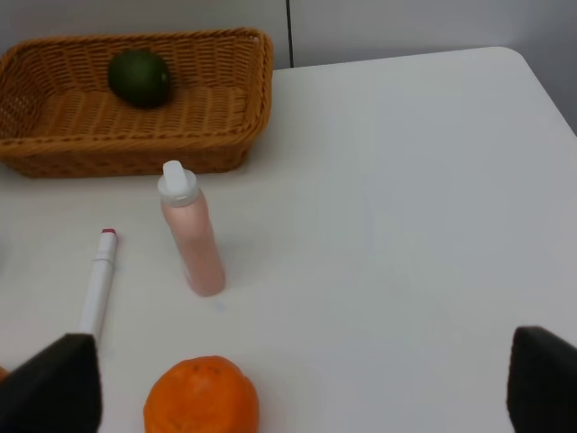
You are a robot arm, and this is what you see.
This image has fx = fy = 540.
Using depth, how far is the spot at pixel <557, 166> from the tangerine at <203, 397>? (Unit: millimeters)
397 mm

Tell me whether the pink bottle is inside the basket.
No, the pink bottle is standing on the table outside the basket.

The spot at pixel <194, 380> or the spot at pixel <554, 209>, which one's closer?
the spot at pixel <194, 380>

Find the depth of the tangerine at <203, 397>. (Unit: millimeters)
338 mm

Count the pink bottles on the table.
One pink bottle.

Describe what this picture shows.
A white table holds a brown basket with a dark green fruit-like object in it, along with a pink bottle, a white pen-like stick and round orange objects, with dark gripper fingers at the lower edges.

